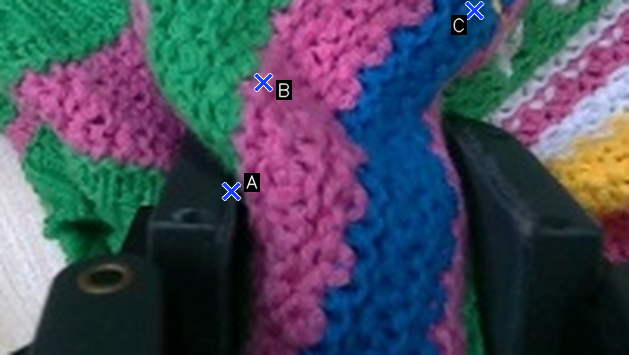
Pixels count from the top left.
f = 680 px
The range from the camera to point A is 76mm.
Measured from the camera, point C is 77mm away.
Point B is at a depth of 74mm.
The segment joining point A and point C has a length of 34mm.
